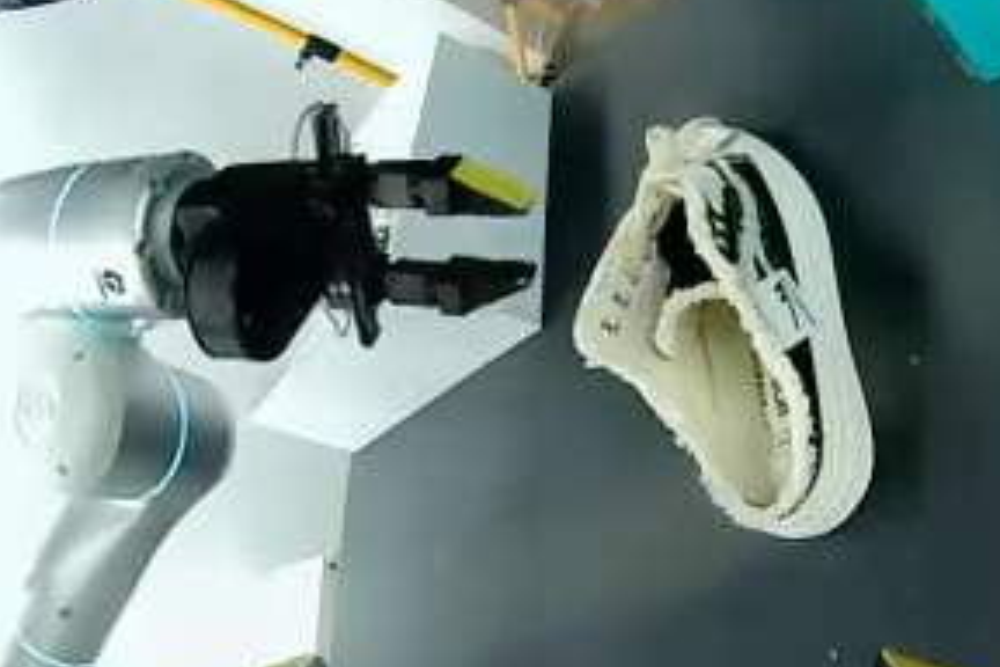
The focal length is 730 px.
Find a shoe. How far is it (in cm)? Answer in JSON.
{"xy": [713, 297], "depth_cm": 33.6}
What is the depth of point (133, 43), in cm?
152.1
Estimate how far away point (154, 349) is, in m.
1.48
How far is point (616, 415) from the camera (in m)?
0.49
